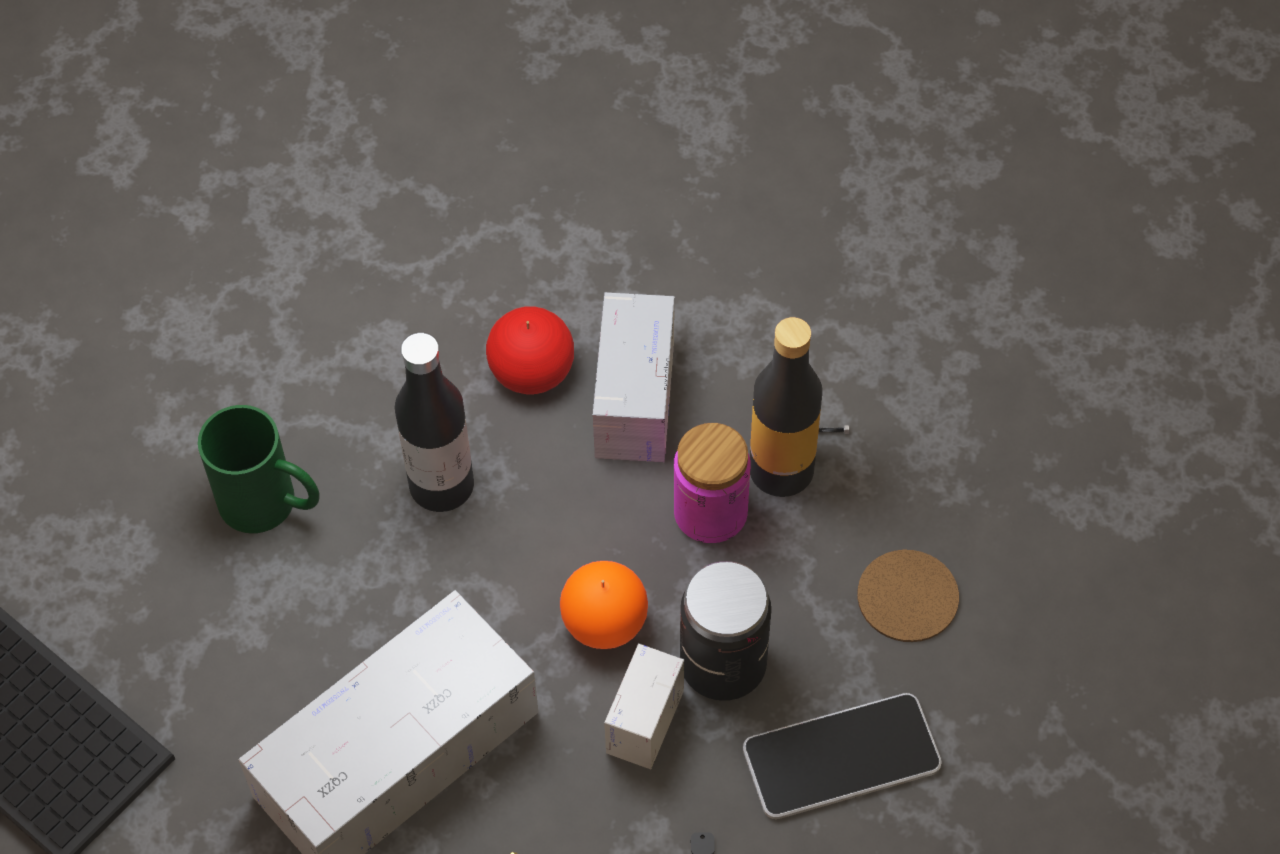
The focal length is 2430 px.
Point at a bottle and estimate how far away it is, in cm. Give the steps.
Pixel: (786, 414)
Endpoints: (753, 404), (820, 410)
Apparent span = √((820 - 753)² + (410 - 404)²) = 67 px
Physical span ≈ 5.8 cm
Distance from the camera = focal length · physical span / apparent span = 2430 · 5.8 / 67 = 210.4 cm
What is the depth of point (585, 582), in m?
2.104
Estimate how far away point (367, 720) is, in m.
2.023
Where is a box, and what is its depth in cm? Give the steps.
Pixel: (392, 732)
Endpoints: (277, 825), (505, 643)
Apparent span = √((505 - 277)² + (825 - 643)²) = 292 px
Physical span ≈ 24.2 cm
Distance from the camera = focal length · physical span / apparent span = 2430 · 24.2 / 292 = 201.4 cm
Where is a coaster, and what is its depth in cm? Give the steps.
Pixel: (908, 595)
Endpoints: (857, 596), (958, 596)
Apparent span = 958 - 857 = 101 px
Physical span ≈ 9.0 cm
Distance from the camera = focal length · physical span / apparent span = 2430 · 9.0 / 101 = 216.5 cm
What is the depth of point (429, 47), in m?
2.496
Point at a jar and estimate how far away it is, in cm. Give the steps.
Pixel: (725, 630)
Endpoints: (680, 627), (768, 634)
Apparent span = √((768 - 680)² + (634 - 627)²) = 88 px
Physical span ≈ 7.4 cm
Distance from the camera = focal length · physical span / apparent span = 2430 · 7.4 / 88 = 204.3 cm
